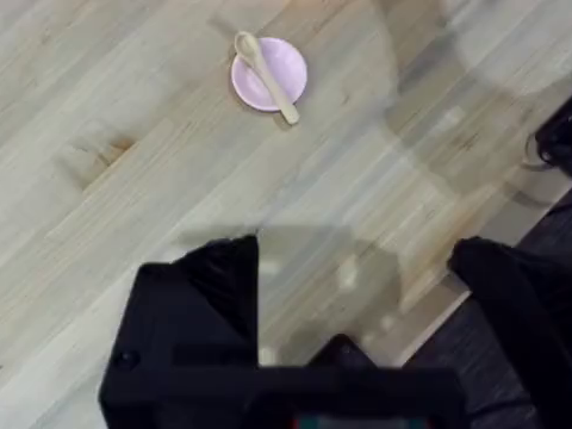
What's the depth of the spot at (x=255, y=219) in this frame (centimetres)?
44.9
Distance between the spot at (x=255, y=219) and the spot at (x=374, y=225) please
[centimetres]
12.6
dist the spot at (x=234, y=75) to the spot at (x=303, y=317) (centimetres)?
26.0
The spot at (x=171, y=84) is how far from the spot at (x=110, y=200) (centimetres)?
13.8
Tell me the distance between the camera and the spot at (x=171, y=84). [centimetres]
45.3
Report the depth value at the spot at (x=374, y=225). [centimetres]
46.3
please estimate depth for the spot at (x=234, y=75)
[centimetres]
44.9
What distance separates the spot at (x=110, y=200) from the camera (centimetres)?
43.4
